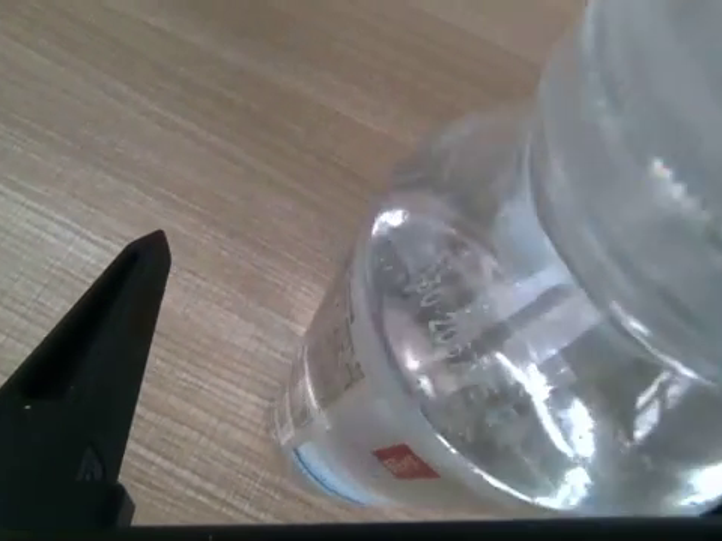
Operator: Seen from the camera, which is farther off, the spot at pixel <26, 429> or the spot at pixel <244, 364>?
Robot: spot at pixel <244, 364>
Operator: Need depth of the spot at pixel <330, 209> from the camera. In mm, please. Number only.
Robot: 234
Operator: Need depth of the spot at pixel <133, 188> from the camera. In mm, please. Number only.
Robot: 213
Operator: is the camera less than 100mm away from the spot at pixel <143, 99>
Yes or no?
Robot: no
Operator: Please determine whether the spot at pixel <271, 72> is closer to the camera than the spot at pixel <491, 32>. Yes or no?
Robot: yes
